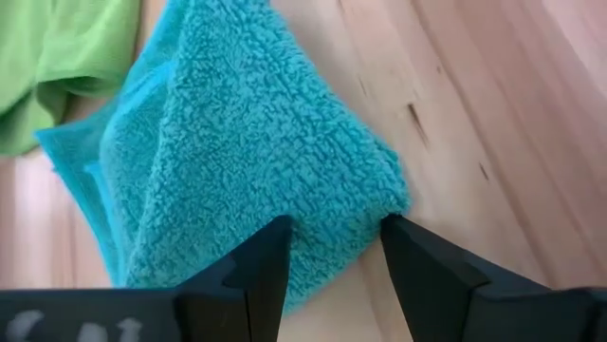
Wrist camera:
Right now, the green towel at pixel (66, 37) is 21cm from the gripper tips.
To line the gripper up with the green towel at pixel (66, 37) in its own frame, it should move 16cm left and 7cm up.
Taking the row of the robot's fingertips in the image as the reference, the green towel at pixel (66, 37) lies above it.
